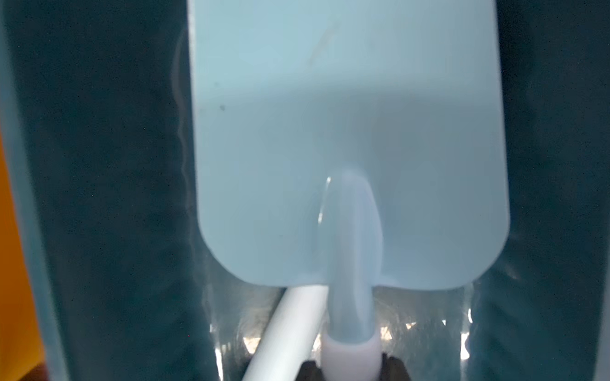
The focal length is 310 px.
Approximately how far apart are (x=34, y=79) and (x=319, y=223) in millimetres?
85

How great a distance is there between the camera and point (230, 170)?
0.296ft

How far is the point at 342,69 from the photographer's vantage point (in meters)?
0.087

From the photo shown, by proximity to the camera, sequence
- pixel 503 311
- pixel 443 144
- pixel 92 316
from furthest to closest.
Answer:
pixel 503 311 > pixel 92 316 > pixel 443 144

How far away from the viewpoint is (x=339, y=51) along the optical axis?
0.087 metres

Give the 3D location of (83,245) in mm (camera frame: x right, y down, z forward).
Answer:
(-70, 17, 105)

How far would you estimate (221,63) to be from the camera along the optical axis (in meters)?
0.090

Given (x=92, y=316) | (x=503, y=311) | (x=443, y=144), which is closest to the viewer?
(x=443, y=144)

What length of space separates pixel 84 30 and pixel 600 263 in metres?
0.175

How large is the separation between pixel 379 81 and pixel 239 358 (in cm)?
14.4

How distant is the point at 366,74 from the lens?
0.285 feet

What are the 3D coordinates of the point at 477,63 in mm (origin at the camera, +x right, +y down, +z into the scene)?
(49, -33, 84)

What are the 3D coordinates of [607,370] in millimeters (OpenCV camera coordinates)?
(96, 53, 88)

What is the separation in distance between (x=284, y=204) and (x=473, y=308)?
12.4 centimetres

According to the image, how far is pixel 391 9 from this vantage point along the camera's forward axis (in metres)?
0.086

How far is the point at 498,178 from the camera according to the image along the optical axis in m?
0.084

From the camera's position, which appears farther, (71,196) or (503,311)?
(503,311)

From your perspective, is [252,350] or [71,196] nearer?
[71,196]

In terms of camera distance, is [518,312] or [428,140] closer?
[428,140]

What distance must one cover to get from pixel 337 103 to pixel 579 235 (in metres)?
0.090

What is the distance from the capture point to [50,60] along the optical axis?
9.5 centimetres

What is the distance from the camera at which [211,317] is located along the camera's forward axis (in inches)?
6.35

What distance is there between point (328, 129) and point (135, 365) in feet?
0.368
